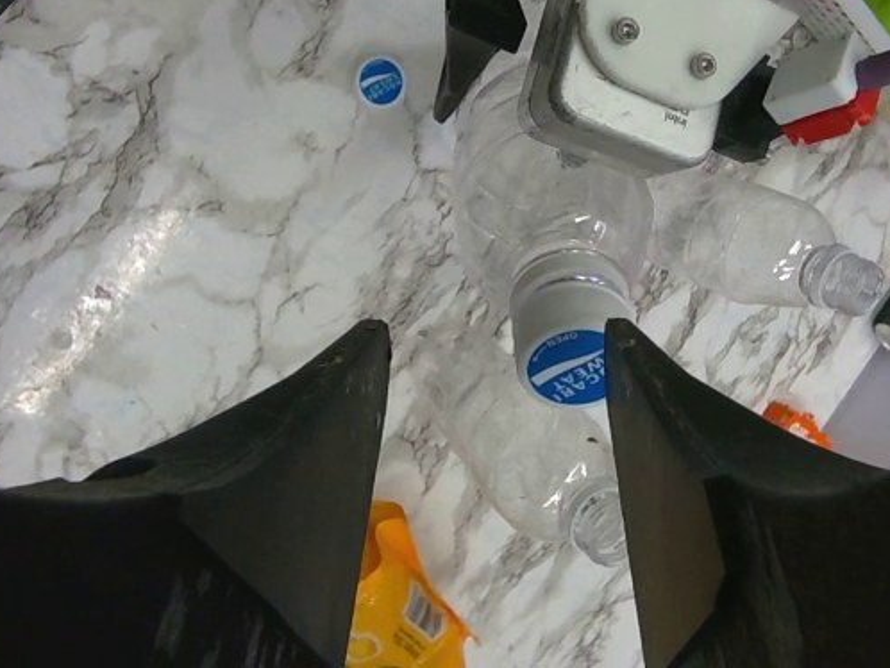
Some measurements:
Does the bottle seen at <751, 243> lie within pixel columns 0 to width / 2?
no

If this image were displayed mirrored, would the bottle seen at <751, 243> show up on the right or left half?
left

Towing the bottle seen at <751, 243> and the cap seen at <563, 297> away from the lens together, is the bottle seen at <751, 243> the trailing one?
no

